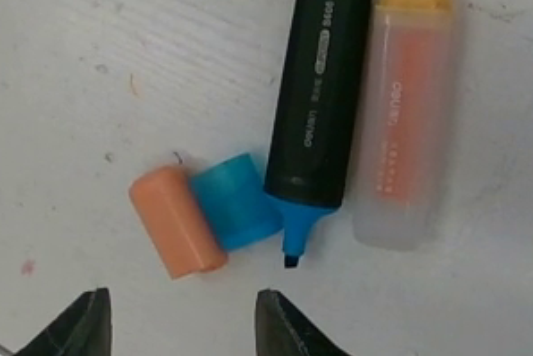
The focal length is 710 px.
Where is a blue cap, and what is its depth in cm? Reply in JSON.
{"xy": [242, 219], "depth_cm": 25.1}
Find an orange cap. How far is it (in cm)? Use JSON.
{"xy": [163, 201], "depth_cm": 25.7}
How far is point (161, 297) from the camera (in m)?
0.289
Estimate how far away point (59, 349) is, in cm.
10.8
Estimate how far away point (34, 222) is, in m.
0.309
